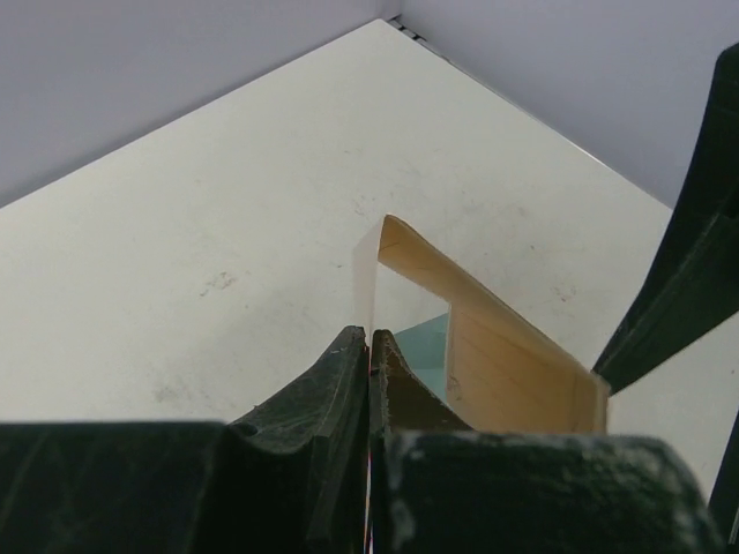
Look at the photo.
Are the camera and pixel (240,315) separated by more than 30 inches? no
Which one's nearer, pixel (497,24) or pixel (44,57)? pixel (44,57)
Along the viewing direction, how far away is pixel (238,342) in inches? 18.3 inches
For this image, determine the depth of pixel (672,24). (in inches) 24.1 inches
which of pixel (419,461) and pixel (329,74) does the camera see from farther away pixel (329,74)
Pixel (240,315) is how far from pixel (238,342) in inches? 1.1 inches
